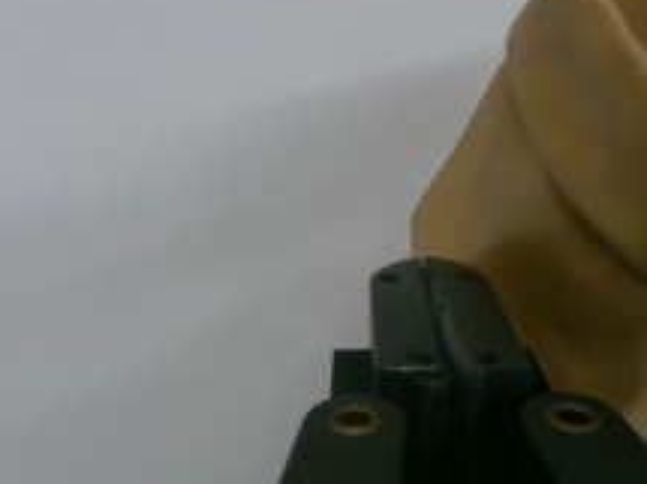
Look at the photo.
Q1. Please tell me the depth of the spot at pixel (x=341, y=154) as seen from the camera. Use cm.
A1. 16.1

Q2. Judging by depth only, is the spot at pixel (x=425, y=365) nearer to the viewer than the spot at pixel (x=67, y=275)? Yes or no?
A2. Yes.

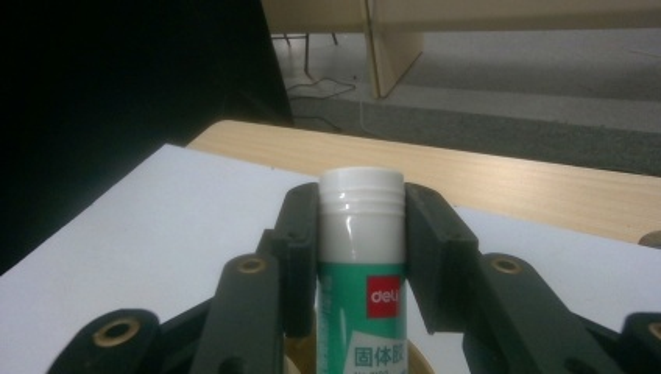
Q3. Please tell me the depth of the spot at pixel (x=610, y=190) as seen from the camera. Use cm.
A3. 28.9

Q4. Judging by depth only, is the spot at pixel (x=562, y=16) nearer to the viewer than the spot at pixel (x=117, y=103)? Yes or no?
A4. No.

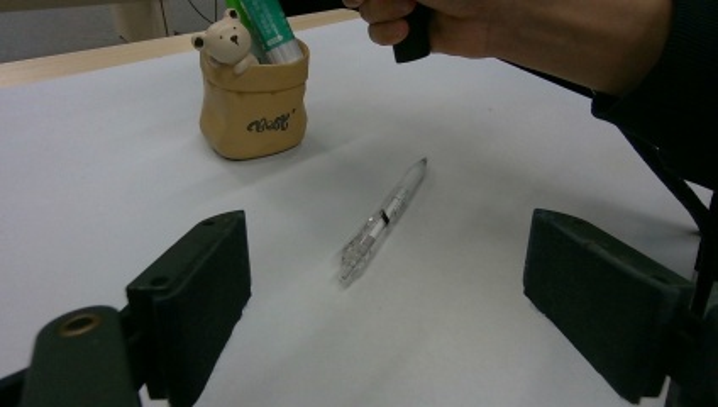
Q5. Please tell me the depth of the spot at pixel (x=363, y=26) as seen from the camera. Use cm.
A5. 56.7

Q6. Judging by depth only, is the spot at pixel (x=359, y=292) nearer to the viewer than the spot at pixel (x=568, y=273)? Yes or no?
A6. No.

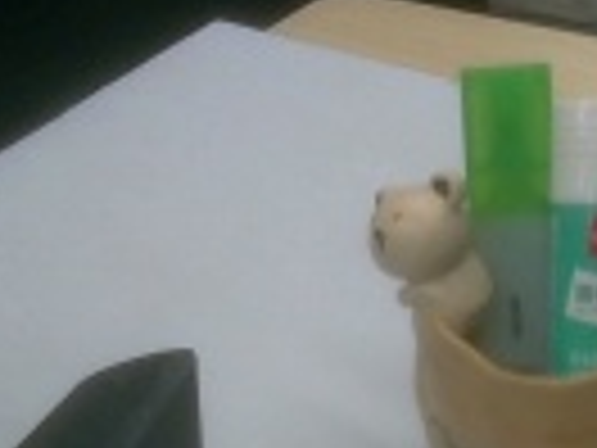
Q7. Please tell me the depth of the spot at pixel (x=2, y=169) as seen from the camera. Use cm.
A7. 55.8

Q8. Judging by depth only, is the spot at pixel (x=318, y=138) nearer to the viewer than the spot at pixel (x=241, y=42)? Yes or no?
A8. Yes.

